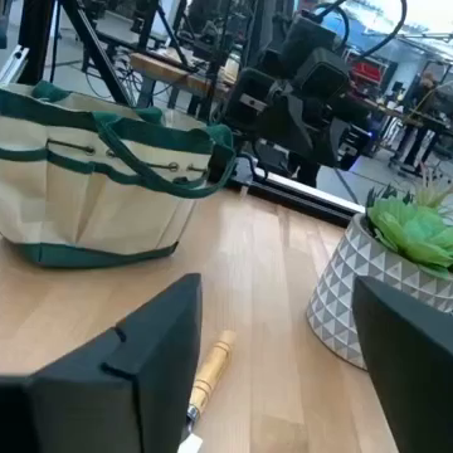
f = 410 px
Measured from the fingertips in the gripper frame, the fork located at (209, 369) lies 4 cm to the left, 16 cm down and 17 cm forward.
